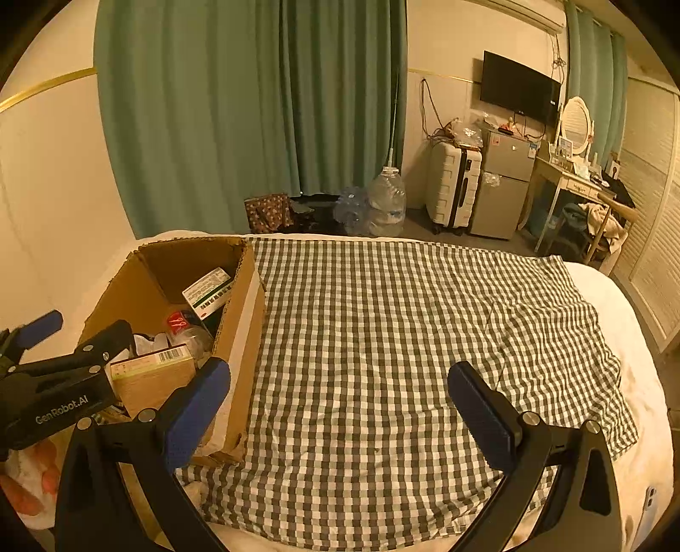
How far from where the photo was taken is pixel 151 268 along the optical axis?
0.376 m

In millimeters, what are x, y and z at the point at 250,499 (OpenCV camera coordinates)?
(-105, 254, 221)

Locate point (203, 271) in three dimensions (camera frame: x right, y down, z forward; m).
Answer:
(-0.219, -0.022, 0.383)

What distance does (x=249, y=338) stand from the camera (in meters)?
0.322

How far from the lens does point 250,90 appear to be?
1167mm

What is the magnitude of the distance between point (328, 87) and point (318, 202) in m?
0.971

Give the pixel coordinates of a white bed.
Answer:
(612, 293)

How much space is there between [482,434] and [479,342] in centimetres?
35.8

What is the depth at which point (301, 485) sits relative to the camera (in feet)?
0.787

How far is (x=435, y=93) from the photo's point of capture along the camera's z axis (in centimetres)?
142.6

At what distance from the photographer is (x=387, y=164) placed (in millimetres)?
1898

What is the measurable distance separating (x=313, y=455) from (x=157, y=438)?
0.272m

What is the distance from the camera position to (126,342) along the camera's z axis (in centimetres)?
12.6

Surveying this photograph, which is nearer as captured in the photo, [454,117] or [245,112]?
[245,112]

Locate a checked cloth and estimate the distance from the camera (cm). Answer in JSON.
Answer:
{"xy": [383, 340], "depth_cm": 39.5}

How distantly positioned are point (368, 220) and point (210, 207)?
98.3cm

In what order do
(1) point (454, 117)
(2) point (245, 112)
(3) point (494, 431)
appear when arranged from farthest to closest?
1. (1) point (454, 117)
2. (2) point (245, 112)
3. (3) point (494, 431)

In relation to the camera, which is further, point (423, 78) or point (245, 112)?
point (423, 78)

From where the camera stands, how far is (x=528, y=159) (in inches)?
50.14
